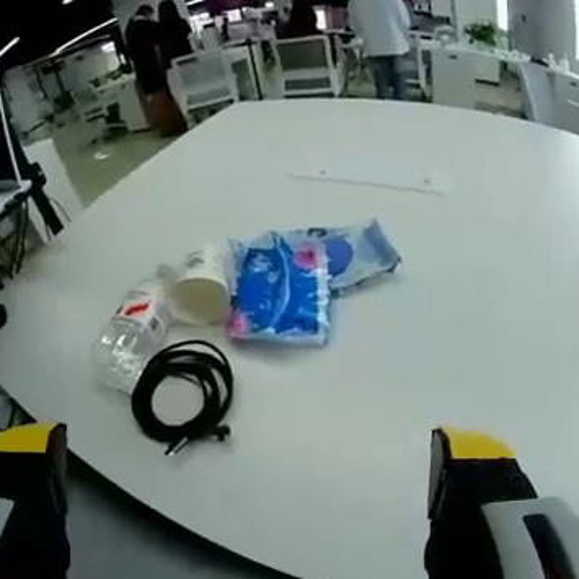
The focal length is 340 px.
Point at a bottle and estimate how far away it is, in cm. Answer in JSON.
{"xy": [132, 338], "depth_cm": 35.6}
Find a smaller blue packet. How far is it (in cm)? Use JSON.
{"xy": [281, 305], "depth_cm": 35.8}
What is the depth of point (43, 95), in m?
4.309
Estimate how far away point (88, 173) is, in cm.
332.0
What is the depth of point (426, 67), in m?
2.231
